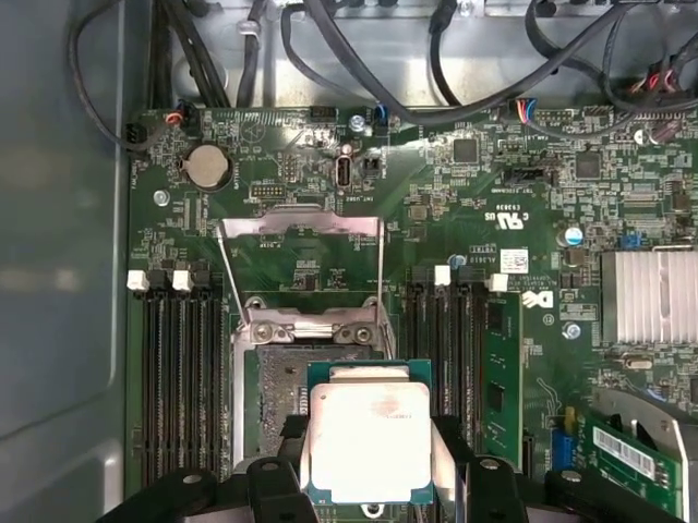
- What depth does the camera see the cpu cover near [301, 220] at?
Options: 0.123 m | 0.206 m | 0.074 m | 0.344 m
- 0.206 m
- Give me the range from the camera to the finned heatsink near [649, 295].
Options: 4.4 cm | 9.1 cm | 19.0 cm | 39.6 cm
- 19.0 cm
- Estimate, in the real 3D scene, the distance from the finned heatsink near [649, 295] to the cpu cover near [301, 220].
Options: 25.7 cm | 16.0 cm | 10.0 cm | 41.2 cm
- 16.0 cm
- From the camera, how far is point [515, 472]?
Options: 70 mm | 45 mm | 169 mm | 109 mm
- 109 mm
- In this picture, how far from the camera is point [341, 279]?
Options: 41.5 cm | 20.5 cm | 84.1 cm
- 20.5 cm
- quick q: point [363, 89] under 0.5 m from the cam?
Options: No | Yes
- Yes
